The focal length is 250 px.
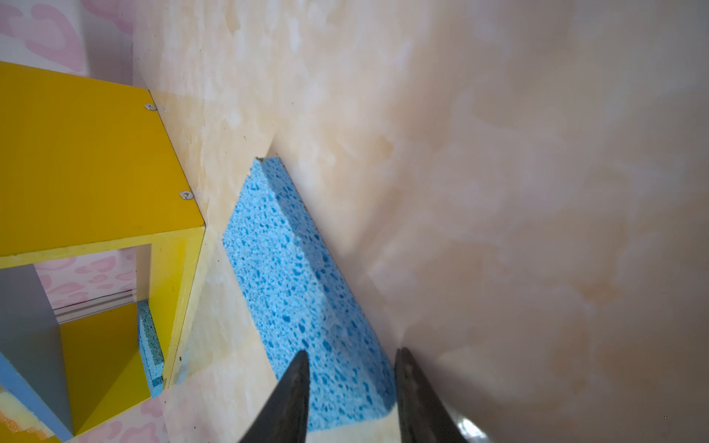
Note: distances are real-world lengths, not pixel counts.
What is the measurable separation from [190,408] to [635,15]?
1.835 feet

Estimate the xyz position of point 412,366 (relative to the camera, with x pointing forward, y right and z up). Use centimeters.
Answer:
(8.2, 2.0, -4.4)

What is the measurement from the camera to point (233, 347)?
22.3 centimetres

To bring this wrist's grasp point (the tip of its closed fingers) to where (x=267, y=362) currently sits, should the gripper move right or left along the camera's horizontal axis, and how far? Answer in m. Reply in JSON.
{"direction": "left", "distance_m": 0.061}

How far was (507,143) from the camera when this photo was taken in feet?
0.21

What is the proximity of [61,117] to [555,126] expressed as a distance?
13.45 inches

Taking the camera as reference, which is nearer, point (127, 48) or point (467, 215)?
point (467, 215)

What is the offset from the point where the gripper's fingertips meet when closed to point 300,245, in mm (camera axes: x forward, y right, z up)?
(14, -22, 41)

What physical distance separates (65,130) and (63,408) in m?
0.44

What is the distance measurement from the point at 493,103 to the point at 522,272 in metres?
0.04

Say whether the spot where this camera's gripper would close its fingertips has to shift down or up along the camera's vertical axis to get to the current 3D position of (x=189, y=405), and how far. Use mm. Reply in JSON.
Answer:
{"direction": "down", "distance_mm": 222}

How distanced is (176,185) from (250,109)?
5.33 inches

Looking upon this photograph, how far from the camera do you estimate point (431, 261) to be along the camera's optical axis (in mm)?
84

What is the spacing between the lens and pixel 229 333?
225mm

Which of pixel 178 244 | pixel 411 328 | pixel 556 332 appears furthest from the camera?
pixel 178 244

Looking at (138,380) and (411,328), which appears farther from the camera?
(138,380)

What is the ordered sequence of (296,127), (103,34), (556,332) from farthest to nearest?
(103,34) → (296,127) → (556,332)

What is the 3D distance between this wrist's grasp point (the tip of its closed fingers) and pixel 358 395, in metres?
0.01

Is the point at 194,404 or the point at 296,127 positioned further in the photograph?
the point at 194,404

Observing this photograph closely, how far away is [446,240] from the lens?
3.15 inches

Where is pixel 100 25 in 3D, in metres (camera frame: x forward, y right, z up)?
(0.319, -0.324, 0.237)

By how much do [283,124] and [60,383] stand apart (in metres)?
0.60

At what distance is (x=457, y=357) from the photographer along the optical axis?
8.3 cm

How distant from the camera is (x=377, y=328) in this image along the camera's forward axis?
104mm

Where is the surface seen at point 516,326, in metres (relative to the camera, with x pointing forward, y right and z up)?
(0.070, 0.046, -0.027)

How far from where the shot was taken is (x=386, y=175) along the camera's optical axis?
0.09 m

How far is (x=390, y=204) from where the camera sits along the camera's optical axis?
92mm
